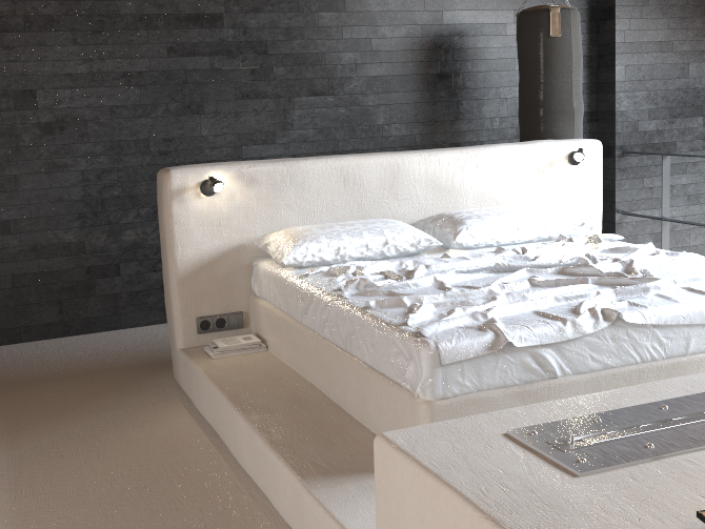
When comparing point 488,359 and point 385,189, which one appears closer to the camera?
point 488,359

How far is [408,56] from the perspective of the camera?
6.60 meters

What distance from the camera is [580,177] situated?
5486 millimetres

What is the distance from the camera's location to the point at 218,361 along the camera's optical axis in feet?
14.5

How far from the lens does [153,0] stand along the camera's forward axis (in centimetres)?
581

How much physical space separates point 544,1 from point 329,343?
4.20 metres

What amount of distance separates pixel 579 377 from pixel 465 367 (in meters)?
0.45

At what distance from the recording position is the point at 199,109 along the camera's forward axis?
6.03 m

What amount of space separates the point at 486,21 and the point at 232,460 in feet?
13.9

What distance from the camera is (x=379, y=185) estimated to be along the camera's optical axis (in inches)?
197

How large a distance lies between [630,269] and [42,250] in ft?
11.7

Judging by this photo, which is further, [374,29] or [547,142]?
[374,29]

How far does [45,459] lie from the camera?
3.85 m

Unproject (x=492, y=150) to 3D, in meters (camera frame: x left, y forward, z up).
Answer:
(-0.79, 5.25, 0.64)

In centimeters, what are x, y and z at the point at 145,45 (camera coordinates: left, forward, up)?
(131, 583, 138)

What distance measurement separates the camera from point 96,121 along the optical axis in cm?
578

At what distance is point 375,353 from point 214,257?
1584 millimetres

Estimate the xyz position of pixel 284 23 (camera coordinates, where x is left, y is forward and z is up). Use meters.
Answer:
(0.45, 6.18, 1.61)

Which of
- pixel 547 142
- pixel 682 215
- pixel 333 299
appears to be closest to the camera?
pixel 333 299

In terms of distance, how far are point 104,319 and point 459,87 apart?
3000mm

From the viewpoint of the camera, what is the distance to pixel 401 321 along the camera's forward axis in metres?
3.32

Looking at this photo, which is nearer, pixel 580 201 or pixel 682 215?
pixel 580 201

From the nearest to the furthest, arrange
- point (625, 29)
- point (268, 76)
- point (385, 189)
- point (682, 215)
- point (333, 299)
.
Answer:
point (333, 299)
point (385, 189)
point (268, 76)
point (625, 29)
point (682, 215)
